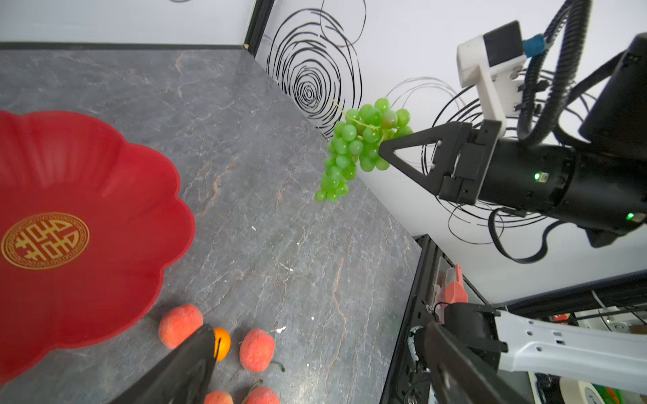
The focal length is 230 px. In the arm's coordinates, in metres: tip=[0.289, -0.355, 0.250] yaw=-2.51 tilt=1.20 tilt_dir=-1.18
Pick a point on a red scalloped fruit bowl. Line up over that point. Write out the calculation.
Red scalloped fruit bowl: at (97, 222)
Where the gripper would land: (208, 371)
Gap right in the picture ≈ -0.163 m
Gap up in the picture ≈ 0.130 m
Picture right, in the arm's axes = (cos(yaw), sin(yaw)) = (cos(-2.51), sin(-2.51)) = (-0.807, -0.590)
Picture up, in the arm's axes = (-sin(yaw), cos(yaw)) = (0.590, -0.807)
Move = gap right * picture right + gap up * picture up = -0.163 * (-0.807, -0.590) + 0.130 * (0.590, -0.807) = (0.208, -0.009) m
Target = tip + move = (0.289, -0.355) + (0.208, -0.009) = (0.497, -0.364) m
Distance to move = sqrt(0.208^2 + (-0.009)^2) = 0.208 m
Lined up already (within 0.02 m)? 0.208 >= 0.02, so no
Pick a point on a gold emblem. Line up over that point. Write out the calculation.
Gold emblem: at (57, 240)
Where the gripper would land: (208, 371)
Gap right in the picture ≈ -0.183 m
Gap up in the picture ≈ 0.102 m
Picture right, in the arm's axes = (cos(yaw), sin(yaw)) = (cos(-2.51), sin(-2.51)) = (-0.807, -0.590)
Picture up, in the arm's axes = (-sin(yaw), cos(yaw)) = (0.590, -0.807)
Move = gap right * picture right + gap up * picture up = -0.183 * (-0.807, -0.590) + 0.102 * (0.590, -0.807) = (0.208, 0.026) m
Target = tip + move = (0.289, -0.355) + (0.208, 0.026) = (0.497, -0.329) m
Distance to move = sqrt(0.208^2 + 0.026^2) = 0.210 m
Lined up already (within 0.02 m)? 0.210 >= 0.02, so no
